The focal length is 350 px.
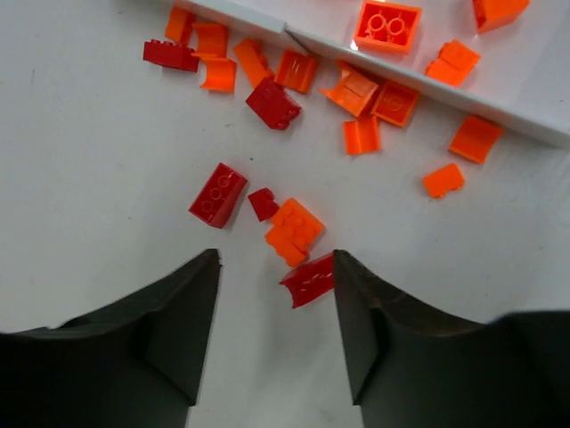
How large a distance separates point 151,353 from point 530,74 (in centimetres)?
16.9

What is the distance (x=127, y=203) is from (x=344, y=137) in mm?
143

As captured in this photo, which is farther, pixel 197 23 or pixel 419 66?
pixel 197 23

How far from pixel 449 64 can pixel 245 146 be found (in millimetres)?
104

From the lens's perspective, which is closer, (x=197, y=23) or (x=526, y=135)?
(x=526, y=135)

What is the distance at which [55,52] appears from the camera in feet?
0.712

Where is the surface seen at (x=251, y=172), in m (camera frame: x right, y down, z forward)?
(-0.020, -0.025, 0.191)

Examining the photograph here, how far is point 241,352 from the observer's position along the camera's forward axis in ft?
0.712

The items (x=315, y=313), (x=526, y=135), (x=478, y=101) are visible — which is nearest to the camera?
(x=478, y=101)

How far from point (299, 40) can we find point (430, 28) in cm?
5.6

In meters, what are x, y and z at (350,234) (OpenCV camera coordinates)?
(0.033, 0.008, 0.181)

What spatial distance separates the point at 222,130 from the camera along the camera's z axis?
0.630 ft

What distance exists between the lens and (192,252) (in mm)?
214

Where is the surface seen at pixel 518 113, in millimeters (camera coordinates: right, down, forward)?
(79, -36, 118)

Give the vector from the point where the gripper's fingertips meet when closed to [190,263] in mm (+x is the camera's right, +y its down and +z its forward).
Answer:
(-29, 0, -23)

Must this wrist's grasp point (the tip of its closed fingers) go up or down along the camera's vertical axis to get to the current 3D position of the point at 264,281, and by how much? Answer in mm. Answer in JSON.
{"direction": "down", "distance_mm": 20}

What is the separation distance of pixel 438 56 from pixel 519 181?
6.6cm

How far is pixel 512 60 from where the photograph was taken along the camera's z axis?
141 millimetres

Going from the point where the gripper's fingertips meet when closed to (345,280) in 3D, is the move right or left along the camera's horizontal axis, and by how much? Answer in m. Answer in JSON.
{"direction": "right", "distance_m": 0.025}

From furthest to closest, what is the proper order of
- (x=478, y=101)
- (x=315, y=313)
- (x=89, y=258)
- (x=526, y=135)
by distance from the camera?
(x=89, y=258) → (x=315, y=313) → (x=526, y=135) → (x=478, y=101)

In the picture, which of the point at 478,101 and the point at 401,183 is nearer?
the point at 478,101

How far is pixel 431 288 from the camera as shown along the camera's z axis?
173mm

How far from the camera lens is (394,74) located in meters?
0.131

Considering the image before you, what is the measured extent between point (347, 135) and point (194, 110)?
8.9 centimetres

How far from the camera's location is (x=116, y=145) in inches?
8.52

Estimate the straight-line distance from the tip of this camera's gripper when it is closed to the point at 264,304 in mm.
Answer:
66

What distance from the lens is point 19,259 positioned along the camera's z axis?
0.266 metres
